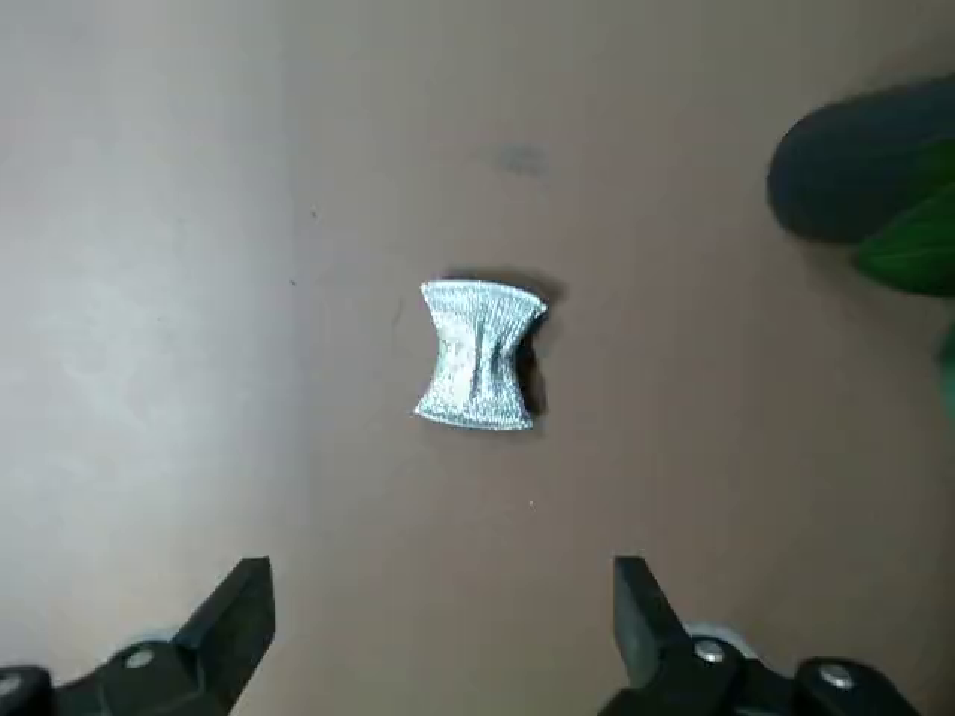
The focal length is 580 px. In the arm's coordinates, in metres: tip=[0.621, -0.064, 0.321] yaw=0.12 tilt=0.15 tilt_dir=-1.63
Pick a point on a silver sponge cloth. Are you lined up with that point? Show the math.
Silver sponge cloth: at (479, 357)
Going straight down, the gripper lands at: (479, 332)
Gap right in the picture ≈ 0.000 m
Gap up in the picture ≈ -0.020 m
Picture right, in the arm's axes = (cos(yaw), sin(yaw)) = (cos(0.12), sin(0.12)) = (0.993, 0.120)
Picture up, in the arm's axes = (-sin(yaw), cos(yaw)) = (-0.120, 0.993)
Move = gap right · picture right + gap up · picture up = 0.000 · (0.993, 0.120) + (-0.020) · (-0.120, 0.993) = (0.002, -0.020) m
Target = tip + move = (0.621, -0.064) + (0.002, -0.020) = (0.623, -0.084) m
Distance to move = √(0.002² + (-0.020)²) = 0.02010 m
Lined up (within 0.02 m)? 0.02010 ≥ 0.02, so no
